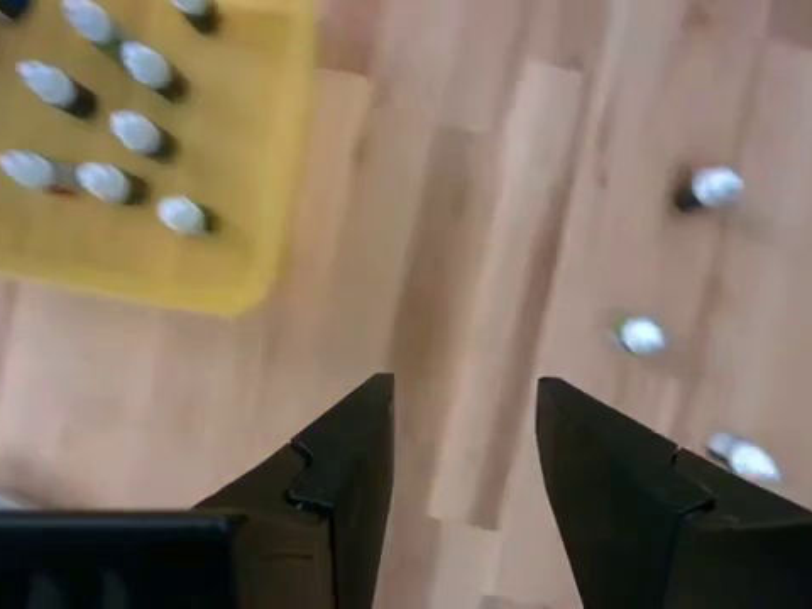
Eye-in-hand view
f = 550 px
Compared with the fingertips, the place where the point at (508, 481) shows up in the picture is lower.
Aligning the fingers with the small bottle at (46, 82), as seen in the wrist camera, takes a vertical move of 0.070m up.
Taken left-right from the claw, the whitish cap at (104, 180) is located 0.176m to the left.
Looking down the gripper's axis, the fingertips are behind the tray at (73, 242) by 0.216m.
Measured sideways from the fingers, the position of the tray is 0.218m to the left.
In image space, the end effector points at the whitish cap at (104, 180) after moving up.
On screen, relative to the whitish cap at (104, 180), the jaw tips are lower.
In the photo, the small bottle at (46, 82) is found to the left of the gripper.
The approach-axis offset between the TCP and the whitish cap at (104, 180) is 0.187m.
